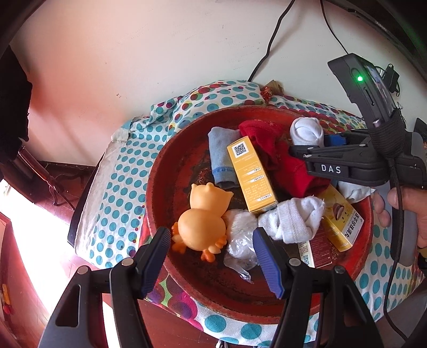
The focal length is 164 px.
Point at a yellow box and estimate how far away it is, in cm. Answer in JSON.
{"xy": [251, 174], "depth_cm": 17.0}
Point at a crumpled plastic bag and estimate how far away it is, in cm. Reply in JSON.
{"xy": [240, 238], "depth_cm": 15.6}
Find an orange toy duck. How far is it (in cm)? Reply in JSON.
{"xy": [203, 219], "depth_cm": 16.0}
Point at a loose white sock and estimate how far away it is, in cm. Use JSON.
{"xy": [292, 218], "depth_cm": 13.7}
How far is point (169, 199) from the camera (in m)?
0.217
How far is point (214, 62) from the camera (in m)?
0.336
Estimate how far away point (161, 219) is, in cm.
17.9
